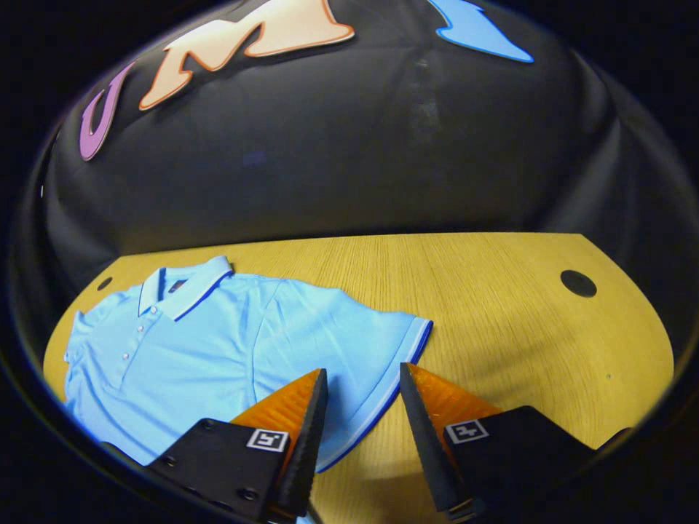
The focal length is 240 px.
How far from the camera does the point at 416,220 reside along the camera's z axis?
340 millimetres

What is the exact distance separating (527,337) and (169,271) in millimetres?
506

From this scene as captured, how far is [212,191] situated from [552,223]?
61.3 cm

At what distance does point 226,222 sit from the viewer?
0.354 m

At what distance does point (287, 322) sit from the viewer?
202 millimetres

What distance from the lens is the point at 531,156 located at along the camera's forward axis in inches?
9.72

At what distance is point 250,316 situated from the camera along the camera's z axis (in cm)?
21.5

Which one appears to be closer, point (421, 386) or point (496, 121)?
point (421, 386)

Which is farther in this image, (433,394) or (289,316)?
(289,316)

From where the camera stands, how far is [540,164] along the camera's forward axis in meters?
0.251

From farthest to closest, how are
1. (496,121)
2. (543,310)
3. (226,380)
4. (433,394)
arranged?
(496,121) → (543,310) → (226,380) → (433,394)

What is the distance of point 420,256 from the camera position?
11.01 inches

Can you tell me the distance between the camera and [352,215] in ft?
1.125

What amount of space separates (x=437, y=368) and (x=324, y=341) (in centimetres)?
9.2

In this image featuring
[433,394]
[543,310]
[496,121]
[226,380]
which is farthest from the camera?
[496,121]

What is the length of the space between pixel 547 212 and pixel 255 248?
1.721 feet

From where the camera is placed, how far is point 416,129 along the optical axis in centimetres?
25.4

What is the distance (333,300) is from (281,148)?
24.3 cm

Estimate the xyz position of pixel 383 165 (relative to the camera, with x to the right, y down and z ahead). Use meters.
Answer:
(0.045, -0.149, 0.290)

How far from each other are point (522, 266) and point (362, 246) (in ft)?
0.716

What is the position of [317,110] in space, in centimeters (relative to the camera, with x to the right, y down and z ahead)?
(-4.4, -22.7, 24.5)

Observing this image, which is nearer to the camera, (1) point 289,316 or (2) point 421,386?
(2) point 421,386

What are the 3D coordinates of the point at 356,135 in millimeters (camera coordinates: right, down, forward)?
(7, -189, 266)
